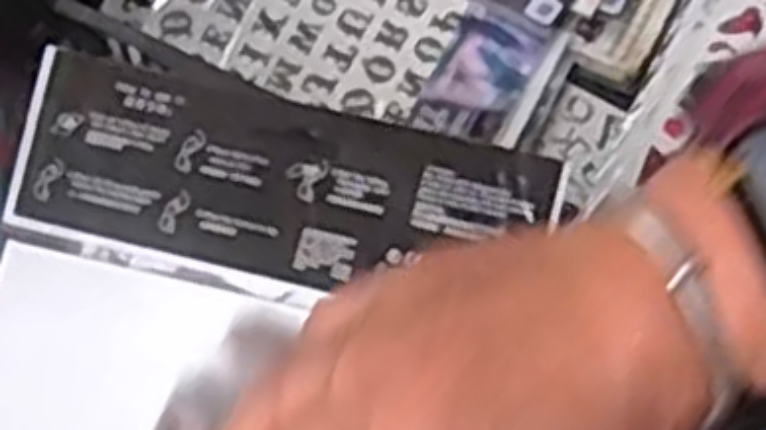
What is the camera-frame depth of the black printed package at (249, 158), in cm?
38.9
